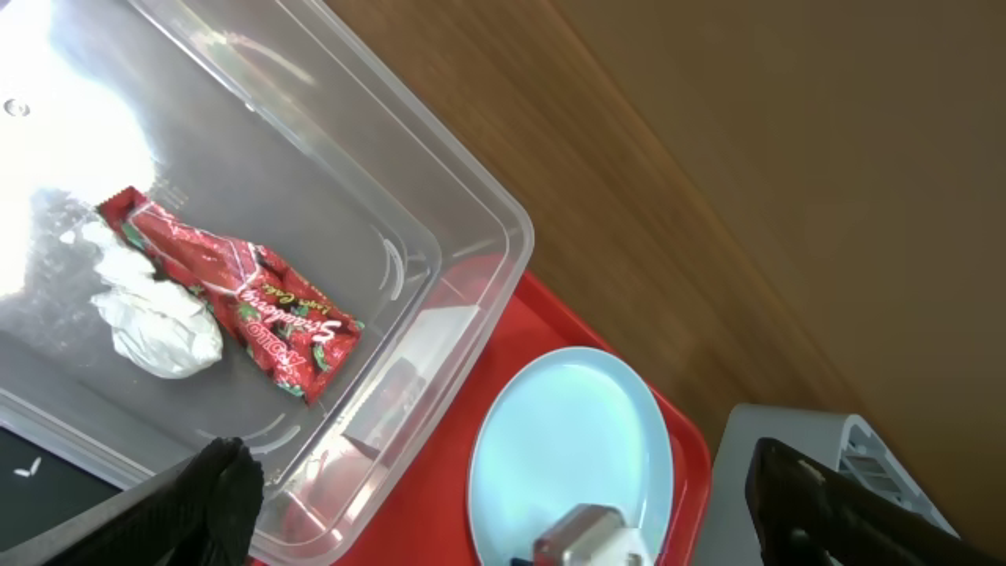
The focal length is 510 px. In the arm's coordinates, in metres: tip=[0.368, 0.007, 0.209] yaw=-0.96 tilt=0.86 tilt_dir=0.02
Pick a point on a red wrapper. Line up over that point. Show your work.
Red wrapper: pixel (236, 291)
Going straight down, the gripper lands at: (282, 422)
Error right in the picture ≈ -0.030 m
Error up in the picture ≈ 0.066 m
Picture right, in the arm's axes = (cos(yaw), sin(yaw)) = (cos(-0.96), sin(-0.96)) = (0.574, -0.819)
Picture up, in the arm's axes = (-sin(yaw), cos(yaw)) = (0.819, 0.574)
Move = error right × picture right + error up × picture up = -0.030 × (0.574, -0.819) + 0.066 × (0.819, 0.574) = (0.037, 0.062) m
New position = tip + move = (0.368, 0.007) + (0.037, 0.062) = (0.405, 0.069) m
Length of the move = √(0.037² + 0.062²) = 0.072 m
Already lined up (within 0.02 m)? 0.072 ≥ 0.02, so no
